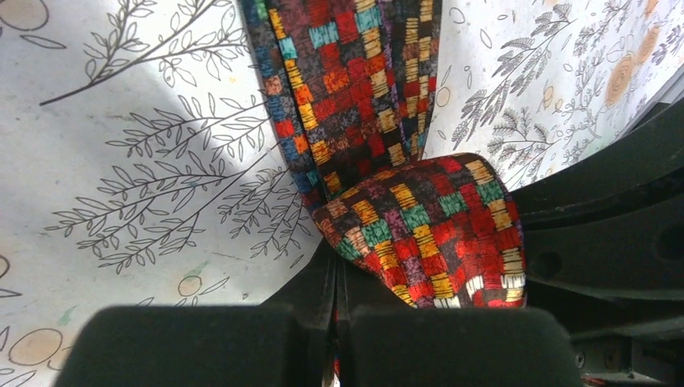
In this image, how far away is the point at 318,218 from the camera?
0.11 meters

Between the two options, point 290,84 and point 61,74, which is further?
point 290,84

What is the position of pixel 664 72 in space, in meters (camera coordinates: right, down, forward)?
(0.300, -0.116, 0.322)

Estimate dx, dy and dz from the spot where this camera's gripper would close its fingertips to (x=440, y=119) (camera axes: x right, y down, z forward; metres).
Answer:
(0.048, -0.056, 0.015)

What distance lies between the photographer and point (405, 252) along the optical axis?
10.1cm

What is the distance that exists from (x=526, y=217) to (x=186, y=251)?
0.11 m

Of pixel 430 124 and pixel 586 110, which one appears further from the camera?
pixel 586 110

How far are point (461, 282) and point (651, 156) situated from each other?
0.190ft

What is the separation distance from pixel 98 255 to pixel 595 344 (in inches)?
6.15

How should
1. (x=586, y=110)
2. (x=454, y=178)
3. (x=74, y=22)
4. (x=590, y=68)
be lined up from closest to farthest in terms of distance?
(x=74, y=22) < (x=454, y=178) < (x=590, y=68) < (x=586, y=110)

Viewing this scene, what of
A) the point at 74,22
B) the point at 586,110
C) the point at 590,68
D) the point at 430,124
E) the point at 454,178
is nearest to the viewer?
the point at 74,22

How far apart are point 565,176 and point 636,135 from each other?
22mm

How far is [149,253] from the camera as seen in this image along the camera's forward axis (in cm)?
10.9

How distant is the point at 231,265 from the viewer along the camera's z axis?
0.13m

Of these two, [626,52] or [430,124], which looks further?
[626,52]

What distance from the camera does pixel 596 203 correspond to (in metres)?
0.10

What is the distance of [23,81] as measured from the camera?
7.8 centimetres

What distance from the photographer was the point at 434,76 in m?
0.14

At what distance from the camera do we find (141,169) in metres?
0.10

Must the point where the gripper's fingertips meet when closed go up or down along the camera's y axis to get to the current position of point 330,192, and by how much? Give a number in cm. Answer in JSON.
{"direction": "up", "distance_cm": 2.1}

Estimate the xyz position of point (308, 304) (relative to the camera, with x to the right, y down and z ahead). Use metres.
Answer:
(-0.008, 0.024, 0.077)

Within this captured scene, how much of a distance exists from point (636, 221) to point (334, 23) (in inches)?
3.80

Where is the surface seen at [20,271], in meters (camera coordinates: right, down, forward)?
(-0.086, 0.020, 0.091)

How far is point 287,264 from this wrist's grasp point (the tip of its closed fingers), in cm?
2.4

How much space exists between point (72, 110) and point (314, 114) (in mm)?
65

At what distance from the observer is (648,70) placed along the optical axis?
296 millimetres

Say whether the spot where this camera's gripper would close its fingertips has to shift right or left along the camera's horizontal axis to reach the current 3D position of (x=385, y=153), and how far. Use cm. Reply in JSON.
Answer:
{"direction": "right", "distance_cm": 1.8}
